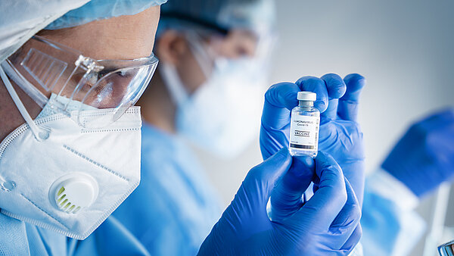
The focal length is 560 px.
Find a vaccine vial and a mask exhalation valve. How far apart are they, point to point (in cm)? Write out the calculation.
Vaccine vial: pixel (304, 126), depth ≈ 43.5 cm
Mask exhalation valve: pixel (73, 192), depth ≈ 44.6 cm
Difference across the image ≈ 19.1 cm
Depth difference = 44.6 − 43.5 = 1.1 cm
Straight-line distance = √(difference across the image² + depth difference²) = √(19.1² + 1.1²) = 19.1 cm
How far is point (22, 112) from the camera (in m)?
0.425
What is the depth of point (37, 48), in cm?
42.1
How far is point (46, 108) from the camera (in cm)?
42.9
